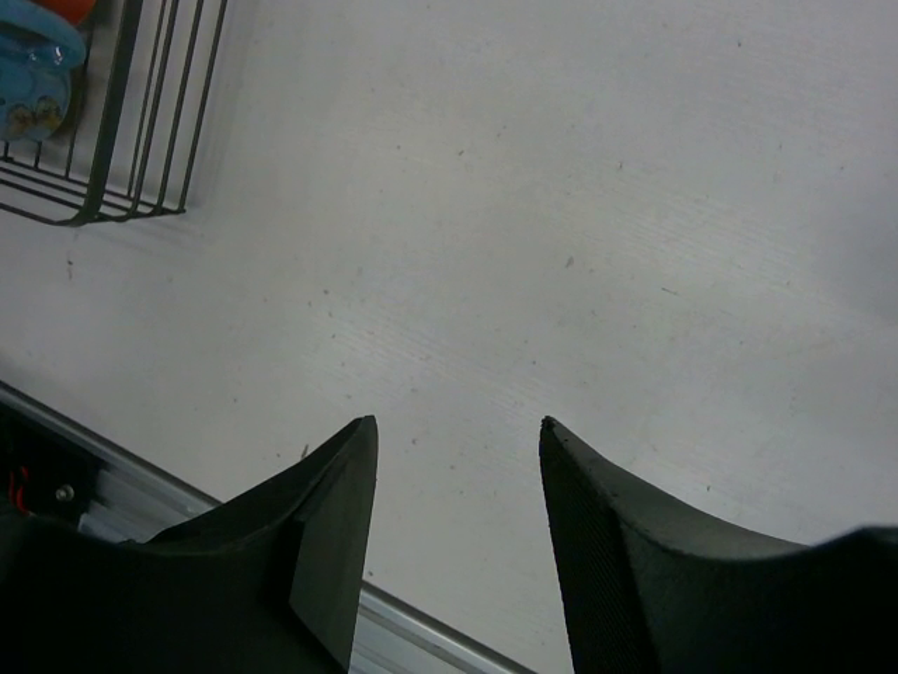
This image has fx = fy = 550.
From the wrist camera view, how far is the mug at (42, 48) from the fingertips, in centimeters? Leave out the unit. 41.3
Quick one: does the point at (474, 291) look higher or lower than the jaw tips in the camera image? higher
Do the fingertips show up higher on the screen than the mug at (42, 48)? no
